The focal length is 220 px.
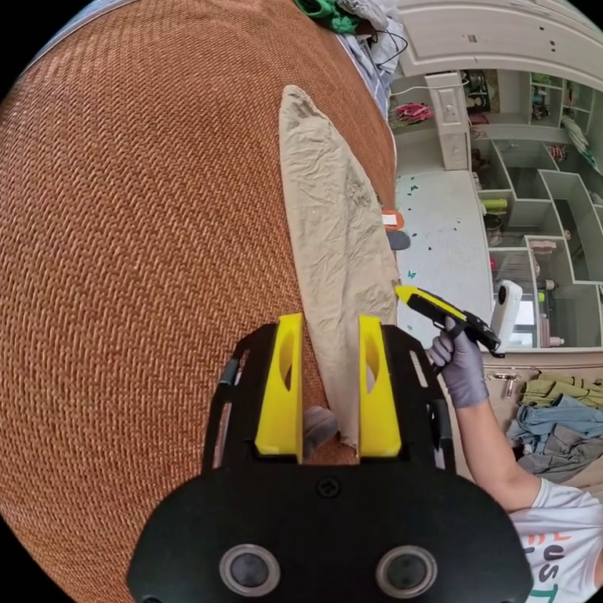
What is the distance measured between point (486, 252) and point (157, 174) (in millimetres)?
3162

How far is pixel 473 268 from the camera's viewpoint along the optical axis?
218.5cm

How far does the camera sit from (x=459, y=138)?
6.332ft

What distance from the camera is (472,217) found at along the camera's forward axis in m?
2.294

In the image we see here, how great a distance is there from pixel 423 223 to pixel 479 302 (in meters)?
1.339

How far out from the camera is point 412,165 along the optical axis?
289.6 centimetres

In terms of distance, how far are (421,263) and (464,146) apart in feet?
6.004

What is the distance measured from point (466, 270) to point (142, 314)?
301.7cm

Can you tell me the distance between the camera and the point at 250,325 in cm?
30.5

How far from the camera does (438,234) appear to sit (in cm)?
254.6

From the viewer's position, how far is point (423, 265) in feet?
8.511

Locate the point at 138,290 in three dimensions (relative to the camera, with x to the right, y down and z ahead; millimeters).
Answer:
(-168, -14, 195)

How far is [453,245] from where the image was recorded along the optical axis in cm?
239.6

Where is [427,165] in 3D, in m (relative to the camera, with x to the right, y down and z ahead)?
(1.894, -2.207, 2.744)

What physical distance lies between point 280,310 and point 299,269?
82 millimetres

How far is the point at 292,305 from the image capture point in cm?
37.2

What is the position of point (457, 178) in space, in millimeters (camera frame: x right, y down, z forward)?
(2229, -1901, 2468)
